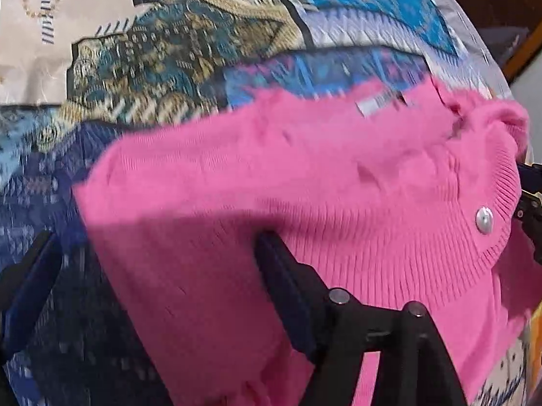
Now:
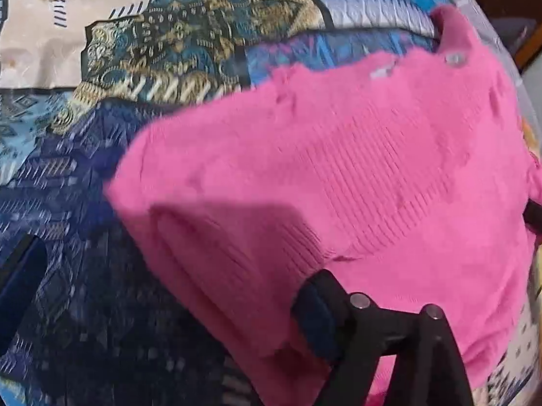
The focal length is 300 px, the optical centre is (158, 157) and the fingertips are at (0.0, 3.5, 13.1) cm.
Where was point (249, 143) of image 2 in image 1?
[218, 166]
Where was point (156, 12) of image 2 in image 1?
[140, 31]
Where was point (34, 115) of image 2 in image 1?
[20, 131]
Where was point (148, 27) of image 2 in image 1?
[131, 46]
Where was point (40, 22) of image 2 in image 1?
[28, 38]
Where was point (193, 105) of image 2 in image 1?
[170, 127]
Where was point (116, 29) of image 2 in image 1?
[101, 47]
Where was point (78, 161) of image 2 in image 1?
[59, 180]
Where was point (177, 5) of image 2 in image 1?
[161, 24]
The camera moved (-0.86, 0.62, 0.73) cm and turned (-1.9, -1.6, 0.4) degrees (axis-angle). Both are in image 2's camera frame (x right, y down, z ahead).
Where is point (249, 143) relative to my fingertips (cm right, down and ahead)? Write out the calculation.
In image 1: (218, 166)
Lens distortion: too large to triangulate
Depth by eye ≈ 12.9 cm
Right of the camera ≈ 4.1 cm
Down from the camera ≈ -0.6 cm
Offset = (right, down, depth) − fingertips = (4.1, -0.6, 12.9) − (0.0, 3.5, 13.1) = (4.1, -4.1, -0.2) cm
If I closed now, would that point be between the fingertips? no
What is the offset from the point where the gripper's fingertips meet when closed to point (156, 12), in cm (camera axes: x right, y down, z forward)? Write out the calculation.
In image 1: (140, 31)
Lens distortion: too large to triangulate
Depth by eye ≈ 24.4 cm
Right of the camera ≈ -0.2 cm
Down from the camera ≈ -12.9 cm
Offset = (right, down, depth) − fingertips = (-0.2, -12.9, 24.4) − (0.0, 3.5, 13.1) = (-0.2, -16.4, 11.3) cm
If I closed now, would that point be between the fingertips? no
